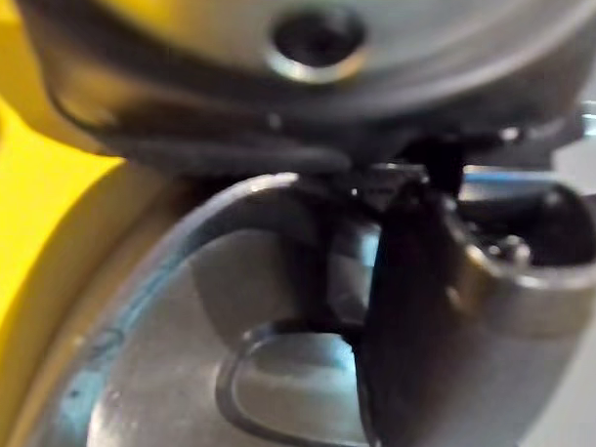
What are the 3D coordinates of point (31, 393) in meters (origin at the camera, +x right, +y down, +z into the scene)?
(-0.057, 0.037, 0.062)

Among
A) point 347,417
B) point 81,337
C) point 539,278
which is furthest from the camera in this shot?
point 347,417

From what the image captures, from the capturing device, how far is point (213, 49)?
0.04 metres

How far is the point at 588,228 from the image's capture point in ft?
0.14

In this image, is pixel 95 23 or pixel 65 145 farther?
pixel 65 145

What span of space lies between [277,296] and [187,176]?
43 mm

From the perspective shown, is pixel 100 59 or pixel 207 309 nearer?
pixel 100 59

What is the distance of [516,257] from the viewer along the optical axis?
4.2 centimetres

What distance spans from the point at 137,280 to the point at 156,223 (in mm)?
14

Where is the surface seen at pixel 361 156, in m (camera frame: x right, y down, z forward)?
(0.012, -0.013, 0.058)

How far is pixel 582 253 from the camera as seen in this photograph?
0.04 meters

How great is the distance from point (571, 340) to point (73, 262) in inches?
3.74

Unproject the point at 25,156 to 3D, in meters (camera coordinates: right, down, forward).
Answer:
(-0.064, -0.016, 0.071)

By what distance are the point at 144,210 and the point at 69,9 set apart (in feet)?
0.14

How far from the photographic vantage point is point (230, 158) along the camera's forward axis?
61mm

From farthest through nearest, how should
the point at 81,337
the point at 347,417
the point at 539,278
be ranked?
the point at 347,417
the point at 81,337
the point at 539,278

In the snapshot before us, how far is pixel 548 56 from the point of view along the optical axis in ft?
0.13

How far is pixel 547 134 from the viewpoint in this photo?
5.0 cm

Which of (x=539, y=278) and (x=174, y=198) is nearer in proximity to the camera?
(x=539, y=278)

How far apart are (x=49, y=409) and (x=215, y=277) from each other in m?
0.04

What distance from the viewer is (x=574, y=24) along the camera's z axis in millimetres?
38

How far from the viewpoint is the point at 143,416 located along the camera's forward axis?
83 millimetres

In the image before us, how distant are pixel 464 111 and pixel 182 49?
43 millimetres
